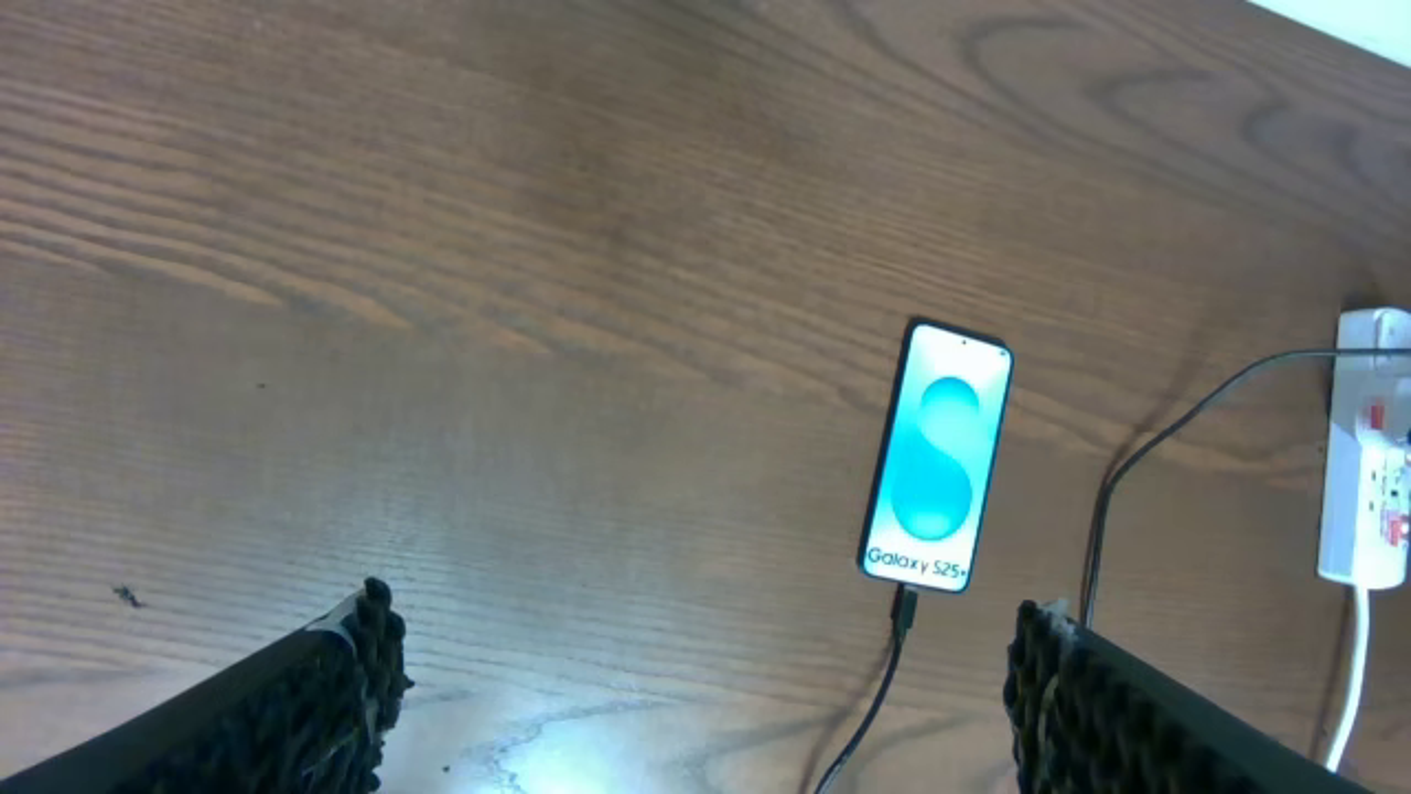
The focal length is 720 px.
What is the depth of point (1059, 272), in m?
0.476
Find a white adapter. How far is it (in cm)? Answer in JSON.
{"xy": [1363, 541], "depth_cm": 51.3}
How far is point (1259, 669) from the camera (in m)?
0.516
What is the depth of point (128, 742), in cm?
6.0
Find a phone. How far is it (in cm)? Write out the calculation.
Location: (918, 543)
Edges: (911, 582), (963, 329)
Size in pixels = √((963 - 911)² + (582 - 329)²) = 258 px
Real size ≈ 15.9 cm
Distance from the camera = focal length × real size / size in pixels = 720 × 15.9 / 258 = 44.4 cm
